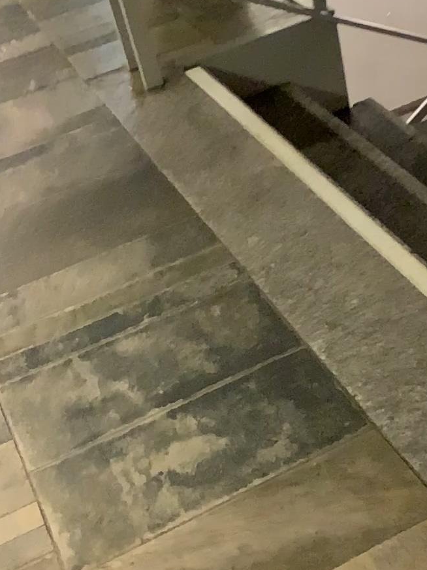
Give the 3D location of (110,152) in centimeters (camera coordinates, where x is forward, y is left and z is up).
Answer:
(289, 28, 36)

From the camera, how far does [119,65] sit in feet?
10.9

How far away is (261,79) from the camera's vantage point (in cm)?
335

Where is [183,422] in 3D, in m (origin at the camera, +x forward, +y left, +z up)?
(1.96, 0.06, -0.26)

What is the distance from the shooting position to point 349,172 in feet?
9.07

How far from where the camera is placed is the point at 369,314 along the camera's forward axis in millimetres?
2080

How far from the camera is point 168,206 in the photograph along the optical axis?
2.60m

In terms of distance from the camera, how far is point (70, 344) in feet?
7.28

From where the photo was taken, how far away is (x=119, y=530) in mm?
1776

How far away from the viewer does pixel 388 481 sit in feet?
5.65

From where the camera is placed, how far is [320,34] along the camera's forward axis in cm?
350

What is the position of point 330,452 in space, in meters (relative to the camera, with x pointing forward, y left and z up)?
(1.81, -0.20, -0.29)

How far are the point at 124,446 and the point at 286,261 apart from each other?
0.60m
